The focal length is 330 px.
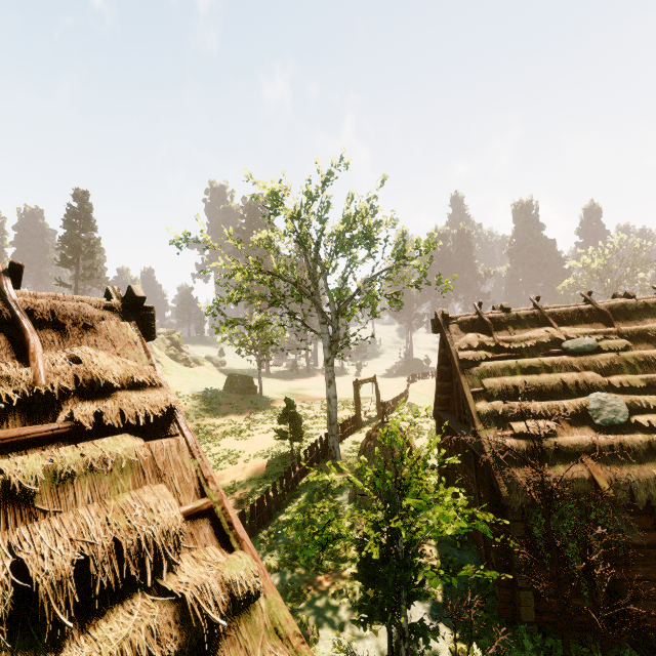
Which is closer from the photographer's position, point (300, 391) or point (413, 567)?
point (413, 567)

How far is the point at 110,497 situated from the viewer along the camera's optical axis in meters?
2.87

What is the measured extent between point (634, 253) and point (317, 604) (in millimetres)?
84151

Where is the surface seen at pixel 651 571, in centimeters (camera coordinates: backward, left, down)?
(-745, -734, 553)

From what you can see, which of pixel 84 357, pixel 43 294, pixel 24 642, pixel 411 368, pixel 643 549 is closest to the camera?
pixel 24 642

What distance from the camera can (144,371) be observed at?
13.7 feet

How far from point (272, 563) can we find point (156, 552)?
32.2ft

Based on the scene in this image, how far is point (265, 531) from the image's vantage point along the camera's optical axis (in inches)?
509

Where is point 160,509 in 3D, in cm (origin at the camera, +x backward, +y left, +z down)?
(-290, 148, 161)

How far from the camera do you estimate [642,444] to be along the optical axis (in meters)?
7.68

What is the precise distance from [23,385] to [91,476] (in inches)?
47.3

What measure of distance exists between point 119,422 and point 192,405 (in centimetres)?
3311

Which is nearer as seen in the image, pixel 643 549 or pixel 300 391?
pixel 643 549

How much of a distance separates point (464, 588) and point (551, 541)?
4167 mm

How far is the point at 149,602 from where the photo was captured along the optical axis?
244 centimetres

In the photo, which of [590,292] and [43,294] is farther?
[590,292]

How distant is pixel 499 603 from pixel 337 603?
13.7ft

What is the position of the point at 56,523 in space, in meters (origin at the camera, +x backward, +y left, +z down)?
(-2.52, 2.08, 1.50)

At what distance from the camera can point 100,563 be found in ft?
8.39

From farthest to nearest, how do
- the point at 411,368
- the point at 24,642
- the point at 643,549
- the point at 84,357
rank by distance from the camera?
the point at 411,368
the point at 643,549
the point at 84,357
the point at 24,642

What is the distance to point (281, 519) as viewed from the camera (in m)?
13.8

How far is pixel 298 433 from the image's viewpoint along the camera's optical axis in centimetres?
1914

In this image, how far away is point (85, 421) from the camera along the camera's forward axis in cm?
322
